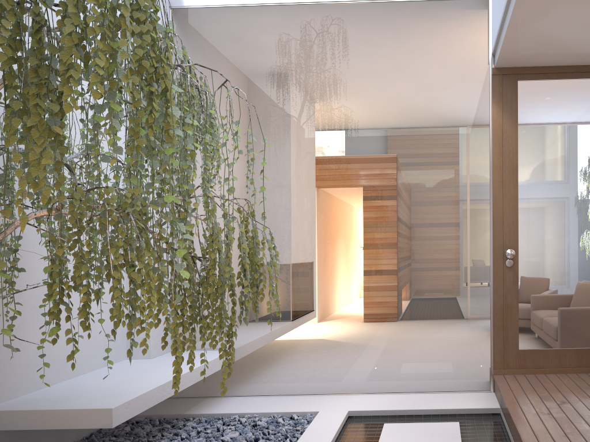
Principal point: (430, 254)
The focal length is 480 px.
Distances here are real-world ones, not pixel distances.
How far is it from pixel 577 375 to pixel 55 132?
3583 millimetres

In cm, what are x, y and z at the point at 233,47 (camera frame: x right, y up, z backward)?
(-163, 166, -390)

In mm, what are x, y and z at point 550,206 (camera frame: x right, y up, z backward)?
(948, 376, -3884)

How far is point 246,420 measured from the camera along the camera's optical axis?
11.3 ft

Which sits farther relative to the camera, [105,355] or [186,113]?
[105,355]

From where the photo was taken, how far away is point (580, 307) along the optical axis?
12.7 ft

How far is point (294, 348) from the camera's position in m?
3.92

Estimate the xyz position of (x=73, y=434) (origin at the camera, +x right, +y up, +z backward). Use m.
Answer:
(-2.27, -1.16, -3.11)

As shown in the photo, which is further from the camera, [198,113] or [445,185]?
[445,185]

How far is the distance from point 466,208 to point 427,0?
1706mm

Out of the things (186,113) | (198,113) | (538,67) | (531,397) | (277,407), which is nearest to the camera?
(186,113)

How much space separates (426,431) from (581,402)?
3.35 ft

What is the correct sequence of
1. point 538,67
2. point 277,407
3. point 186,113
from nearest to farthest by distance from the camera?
point 186,113
point 277,407
point 538,67

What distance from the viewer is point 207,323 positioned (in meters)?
1.85

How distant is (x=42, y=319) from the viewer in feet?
9.42

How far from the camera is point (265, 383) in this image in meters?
3.92

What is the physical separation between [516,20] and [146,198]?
243 centimetres

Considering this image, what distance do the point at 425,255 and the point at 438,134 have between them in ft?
3.20

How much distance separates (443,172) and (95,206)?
2655mm

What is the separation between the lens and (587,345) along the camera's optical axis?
153 inches

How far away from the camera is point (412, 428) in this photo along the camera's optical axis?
314 centimetres

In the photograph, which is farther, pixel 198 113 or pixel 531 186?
pixel 531 186

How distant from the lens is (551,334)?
12.8 feet
